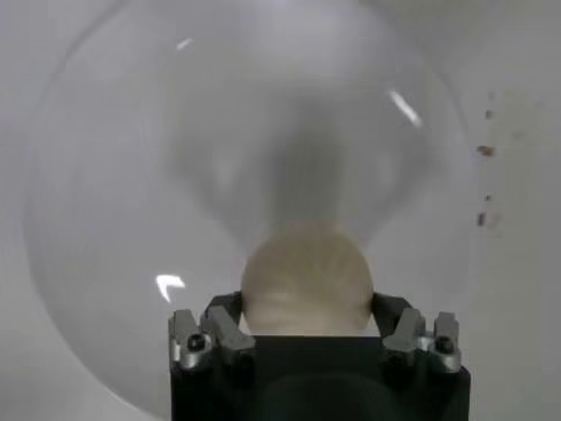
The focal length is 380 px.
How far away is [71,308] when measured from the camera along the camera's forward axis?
26.4 centimetres

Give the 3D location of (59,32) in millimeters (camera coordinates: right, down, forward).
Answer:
(-154, -124, 263)

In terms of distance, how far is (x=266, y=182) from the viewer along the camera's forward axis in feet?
0.92

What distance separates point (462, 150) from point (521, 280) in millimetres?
131

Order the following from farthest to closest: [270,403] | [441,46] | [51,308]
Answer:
[441,46], [51,308], [270,403]

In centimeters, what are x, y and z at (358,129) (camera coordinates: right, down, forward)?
(5.9, -6.1, 28.3)

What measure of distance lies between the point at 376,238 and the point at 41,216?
24.0 cm

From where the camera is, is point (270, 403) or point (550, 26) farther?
point (550, 26)

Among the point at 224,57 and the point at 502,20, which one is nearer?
the point at 224,57

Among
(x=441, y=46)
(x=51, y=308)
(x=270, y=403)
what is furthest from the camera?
(x=441, y=46)

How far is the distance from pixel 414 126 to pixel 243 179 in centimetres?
13.5

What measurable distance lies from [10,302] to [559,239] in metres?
0.44

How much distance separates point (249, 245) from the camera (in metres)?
0.28

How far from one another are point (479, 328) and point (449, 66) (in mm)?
218

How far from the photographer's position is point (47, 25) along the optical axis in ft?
0.86

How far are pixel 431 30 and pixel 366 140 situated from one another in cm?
10.4

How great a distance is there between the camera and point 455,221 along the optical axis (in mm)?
289

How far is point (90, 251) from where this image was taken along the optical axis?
0.27 metres

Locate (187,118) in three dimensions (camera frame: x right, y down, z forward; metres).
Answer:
(-0.066, -0.066, 0.270)

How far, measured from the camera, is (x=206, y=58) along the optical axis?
0.27 m

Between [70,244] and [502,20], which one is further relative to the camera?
[502,20]

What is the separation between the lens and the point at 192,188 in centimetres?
27.4

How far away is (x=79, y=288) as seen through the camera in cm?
26.5
